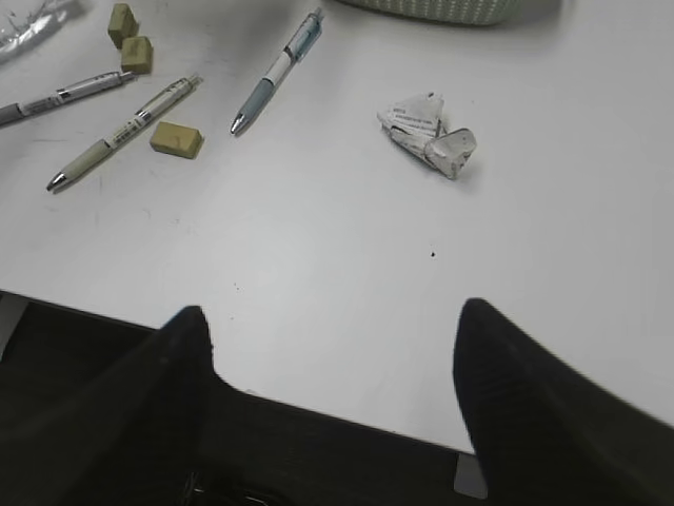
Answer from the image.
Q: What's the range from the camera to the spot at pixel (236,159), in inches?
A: 15.5
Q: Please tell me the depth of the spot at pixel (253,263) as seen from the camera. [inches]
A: 14.0
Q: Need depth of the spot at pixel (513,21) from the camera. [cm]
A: 44.7
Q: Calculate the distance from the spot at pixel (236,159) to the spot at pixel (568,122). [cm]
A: 25.4
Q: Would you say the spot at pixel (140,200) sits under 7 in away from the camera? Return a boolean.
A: False
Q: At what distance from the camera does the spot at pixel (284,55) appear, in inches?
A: 16.9
